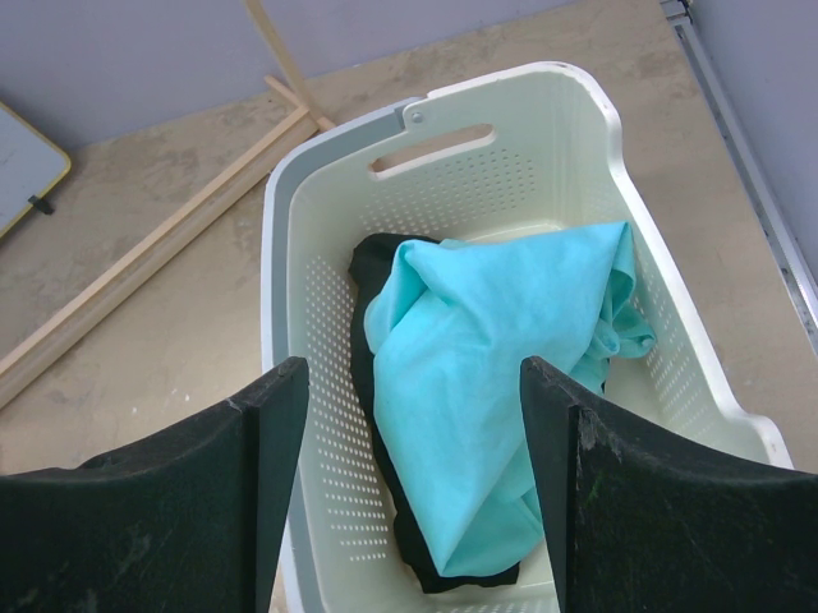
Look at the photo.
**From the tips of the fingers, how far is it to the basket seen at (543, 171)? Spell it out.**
three hundred sixty millimetres

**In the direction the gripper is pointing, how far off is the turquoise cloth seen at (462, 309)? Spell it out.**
one hundred thirty-six millimetres

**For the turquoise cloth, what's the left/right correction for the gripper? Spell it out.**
right: thirty-two millimetres

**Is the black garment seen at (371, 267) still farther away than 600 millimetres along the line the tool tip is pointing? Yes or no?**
no

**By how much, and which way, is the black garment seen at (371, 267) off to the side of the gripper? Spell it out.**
left: forty-two millimetres

